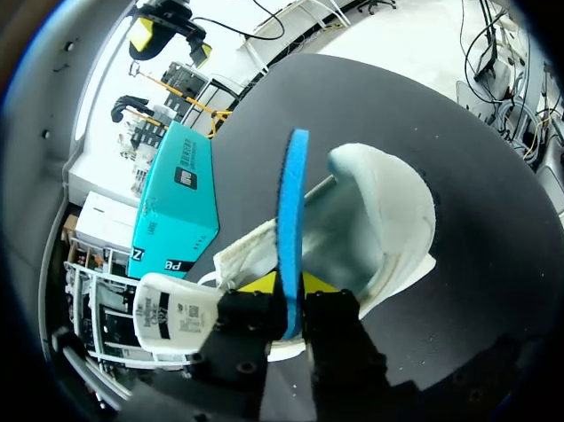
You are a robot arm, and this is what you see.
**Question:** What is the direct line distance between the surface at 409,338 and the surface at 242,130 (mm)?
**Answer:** 493 mm

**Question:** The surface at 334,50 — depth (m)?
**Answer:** 1.504 m

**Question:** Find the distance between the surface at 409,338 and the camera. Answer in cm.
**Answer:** 10.4 cm

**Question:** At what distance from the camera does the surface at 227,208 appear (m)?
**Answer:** 0.356 m

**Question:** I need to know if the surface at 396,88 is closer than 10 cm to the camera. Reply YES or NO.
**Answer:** NO

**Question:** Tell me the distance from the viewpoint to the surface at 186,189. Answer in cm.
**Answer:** 35.2 cm

